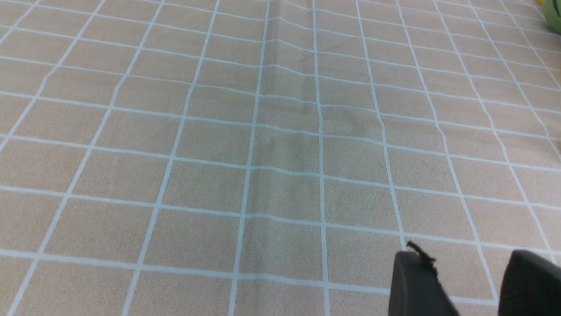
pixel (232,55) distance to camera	382 millimetres.
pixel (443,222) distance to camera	283 millimetres.
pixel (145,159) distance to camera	276 millimetres.
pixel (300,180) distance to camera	287 millimetres.
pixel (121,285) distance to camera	213 millimetres.
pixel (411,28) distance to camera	491 millimetres.
